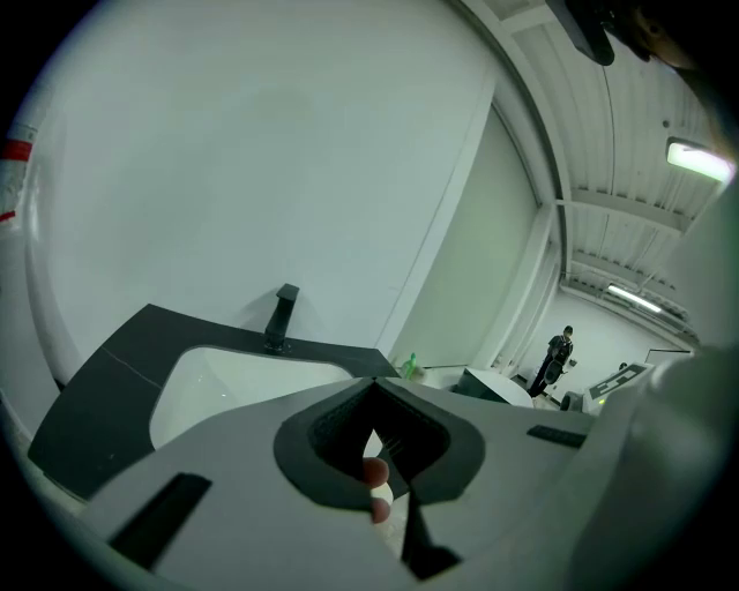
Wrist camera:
Query: What depth would a depth sensor at the camera report for the spot at x=385, y=369?
Result: 56.0 centimeters
Query: Please compare the spot at x=524, y=367 and the spot at x=411, y=339 and say which is nearer to the camera.
Result: The spot at x=411, y=339
Query: How far is the spot at x=269, y=374 to the spot at x=524, y=367?
Result: 519.1 centimeters
Query: What's the depth of the spot at x=352, y=219 in this frame?
Result: 47.0 centimeters
Query: Next, the distance between the spot at x=412, y=242 and the spot at x=439, y=398.
Result: 57.3 centimeters
